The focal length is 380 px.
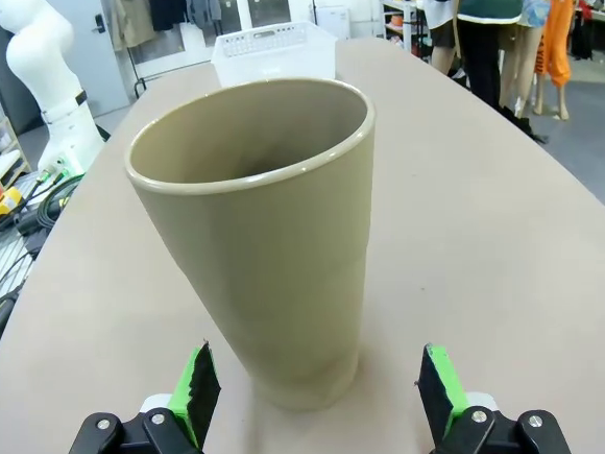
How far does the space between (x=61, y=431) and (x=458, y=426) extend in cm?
25.1

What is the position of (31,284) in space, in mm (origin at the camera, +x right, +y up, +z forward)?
(-278, -56, 315)

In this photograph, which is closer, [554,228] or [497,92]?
[554,228]

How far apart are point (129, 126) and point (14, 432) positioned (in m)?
0.532

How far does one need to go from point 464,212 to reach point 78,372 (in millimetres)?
339

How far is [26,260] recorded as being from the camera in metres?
0.588

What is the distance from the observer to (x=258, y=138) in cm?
16.7

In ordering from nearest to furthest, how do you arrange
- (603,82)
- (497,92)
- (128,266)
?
1. (128,266)
2. (497,92)
3. (603,82)

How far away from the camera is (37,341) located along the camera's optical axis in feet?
0.842

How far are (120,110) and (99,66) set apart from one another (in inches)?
20.29

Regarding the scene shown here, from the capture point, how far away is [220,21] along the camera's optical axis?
10.610ft

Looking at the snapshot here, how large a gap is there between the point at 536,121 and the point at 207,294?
9.233 feet

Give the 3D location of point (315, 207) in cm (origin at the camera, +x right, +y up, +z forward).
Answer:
(0.4, 0.6, 10.6)

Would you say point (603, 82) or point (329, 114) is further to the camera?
point (603, 82)

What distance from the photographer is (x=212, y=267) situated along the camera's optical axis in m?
0.116

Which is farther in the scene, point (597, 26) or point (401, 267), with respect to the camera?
point (597, 26)

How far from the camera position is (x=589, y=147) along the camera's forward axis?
1.946 metres

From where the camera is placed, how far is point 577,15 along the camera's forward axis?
3166 millimetres

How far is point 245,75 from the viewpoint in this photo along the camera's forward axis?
0.589 meters

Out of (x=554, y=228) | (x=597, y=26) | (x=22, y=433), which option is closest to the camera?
(x=22, y=433)

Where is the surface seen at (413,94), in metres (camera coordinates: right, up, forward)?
(0.167, 0.203, 0.536)

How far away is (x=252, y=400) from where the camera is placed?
0.207 meters

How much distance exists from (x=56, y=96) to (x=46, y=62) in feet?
0.274
